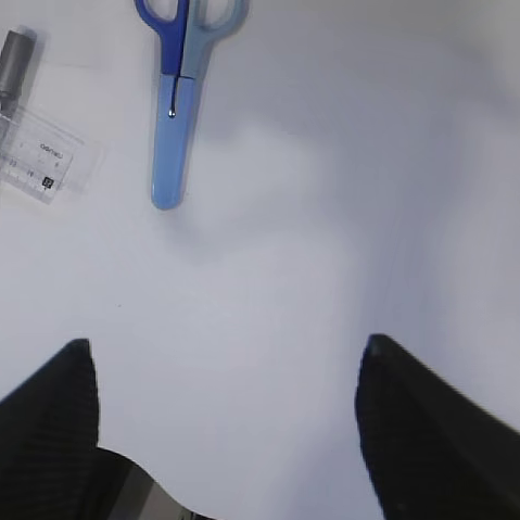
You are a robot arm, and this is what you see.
**What planar nudge makes the fingers point straight at the blue scissors near (179, 76)?**
Adjust 0.8 inches to the left and 1.5 inches up.

**Does the TCP fall short of the blue scissors near (179, 76) after 5 inches along its heading?**
yes

